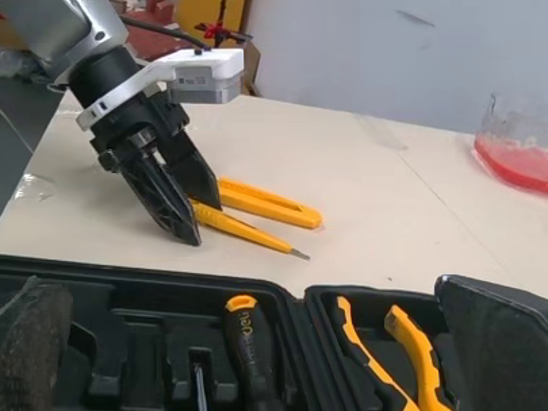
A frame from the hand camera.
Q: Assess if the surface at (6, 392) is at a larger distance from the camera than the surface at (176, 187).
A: No.
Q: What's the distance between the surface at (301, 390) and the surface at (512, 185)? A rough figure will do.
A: Somewhere around 509 mm.
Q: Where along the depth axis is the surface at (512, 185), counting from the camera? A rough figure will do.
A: It's roughly 658 mm from the lens.
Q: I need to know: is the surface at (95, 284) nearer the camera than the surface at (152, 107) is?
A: Yes.
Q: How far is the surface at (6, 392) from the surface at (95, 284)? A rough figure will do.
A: roughly 217 mm
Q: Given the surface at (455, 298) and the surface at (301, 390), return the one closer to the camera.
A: The surface at (455, 298) is nearer.
